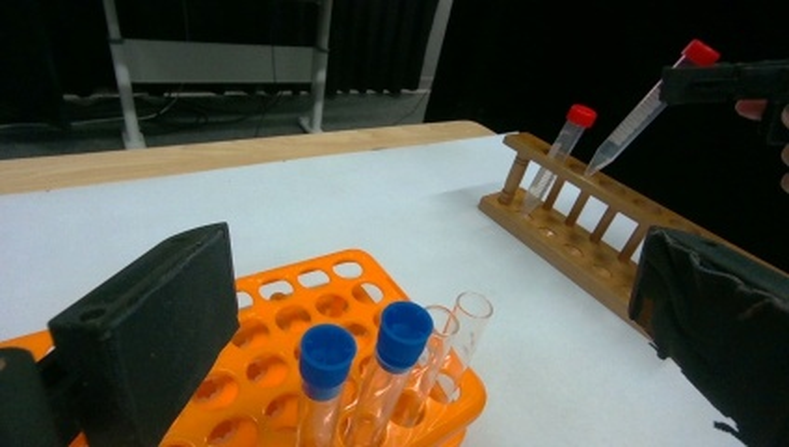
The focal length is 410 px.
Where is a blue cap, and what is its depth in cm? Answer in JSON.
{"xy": [326, 339], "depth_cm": 12.0}
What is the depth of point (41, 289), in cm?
24.5
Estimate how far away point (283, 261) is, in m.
0.307
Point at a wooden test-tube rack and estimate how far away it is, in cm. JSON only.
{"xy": [596, 265], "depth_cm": 36.3}
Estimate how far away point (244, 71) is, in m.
1.620
